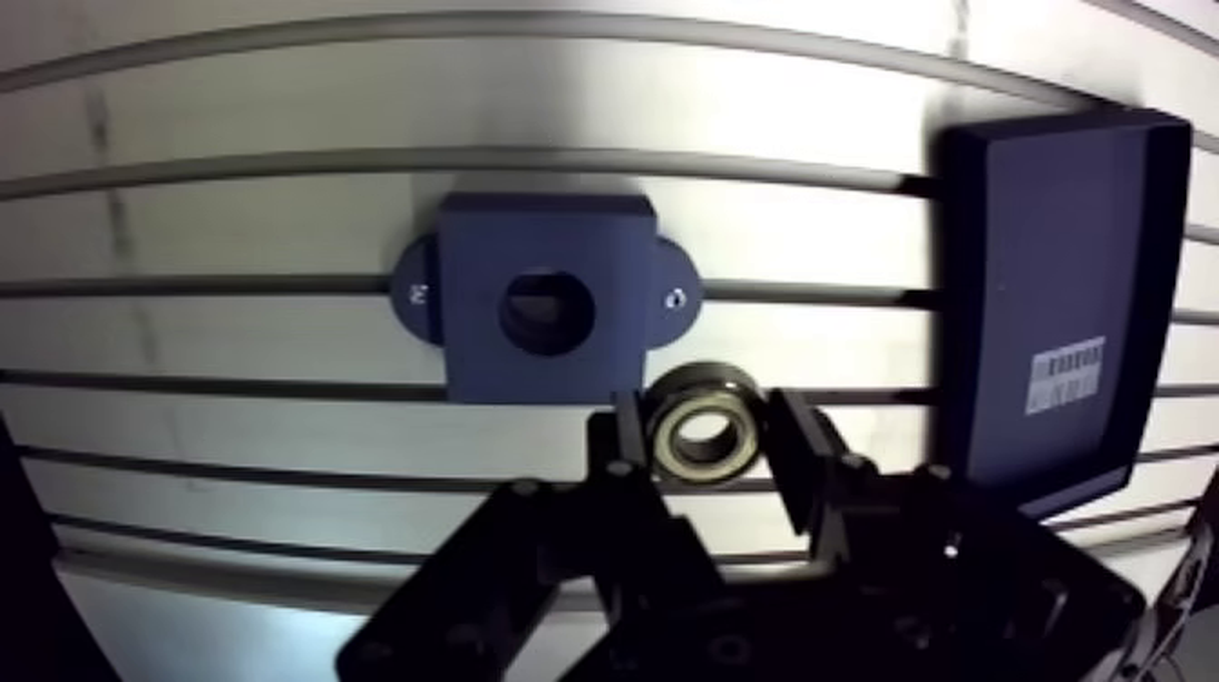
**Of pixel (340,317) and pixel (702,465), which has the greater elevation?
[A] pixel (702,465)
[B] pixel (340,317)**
A

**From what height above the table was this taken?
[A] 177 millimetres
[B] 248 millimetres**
B

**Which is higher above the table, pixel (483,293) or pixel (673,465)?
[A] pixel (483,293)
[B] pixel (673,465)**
B

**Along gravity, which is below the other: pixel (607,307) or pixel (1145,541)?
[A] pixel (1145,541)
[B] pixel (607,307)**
A

